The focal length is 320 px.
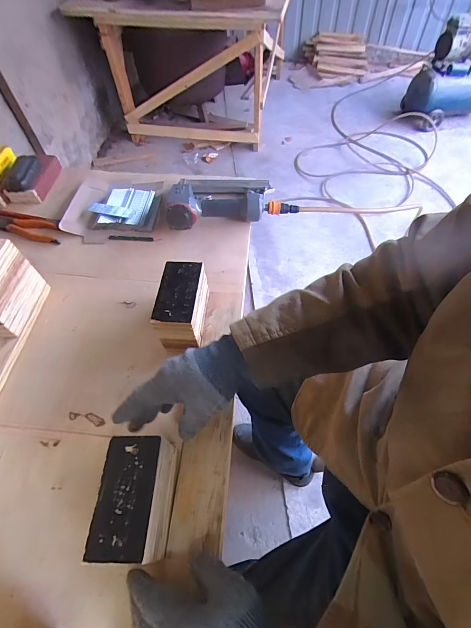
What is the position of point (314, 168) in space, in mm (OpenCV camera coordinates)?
(422, -764, 1721)

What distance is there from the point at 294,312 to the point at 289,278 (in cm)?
104.5

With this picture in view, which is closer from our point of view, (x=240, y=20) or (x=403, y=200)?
(x=240, y=20)

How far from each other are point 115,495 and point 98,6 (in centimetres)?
179.7

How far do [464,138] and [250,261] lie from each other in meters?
1.497

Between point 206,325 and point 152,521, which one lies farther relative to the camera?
point 206,325

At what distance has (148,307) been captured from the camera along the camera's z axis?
1.895ft

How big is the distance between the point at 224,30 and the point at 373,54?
4.446 ft

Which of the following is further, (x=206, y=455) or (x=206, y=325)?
(x=206, y=325)

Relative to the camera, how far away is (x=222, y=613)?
251mm

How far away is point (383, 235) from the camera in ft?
5.056

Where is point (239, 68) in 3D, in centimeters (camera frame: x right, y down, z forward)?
(2.4, -120.2, 164.6)

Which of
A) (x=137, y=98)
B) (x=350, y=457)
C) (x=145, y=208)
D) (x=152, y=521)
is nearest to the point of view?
(x=152, y=521)

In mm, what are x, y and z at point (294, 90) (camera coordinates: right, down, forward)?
(367, -1377, 2048)

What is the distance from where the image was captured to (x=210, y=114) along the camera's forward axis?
1.977m

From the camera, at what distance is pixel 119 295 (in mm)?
597

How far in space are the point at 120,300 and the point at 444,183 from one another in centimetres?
181.2

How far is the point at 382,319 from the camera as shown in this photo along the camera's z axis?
1.124 feet

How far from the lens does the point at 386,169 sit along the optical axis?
5.479 ft

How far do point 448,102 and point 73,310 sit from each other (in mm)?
2213

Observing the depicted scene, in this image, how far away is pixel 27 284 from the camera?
55.0cm

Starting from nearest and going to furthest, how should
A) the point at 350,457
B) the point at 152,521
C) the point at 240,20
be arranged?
the point at 152,521, the point at 350,457, the point at 240,20

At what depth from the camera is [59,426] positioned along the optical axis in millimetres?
456
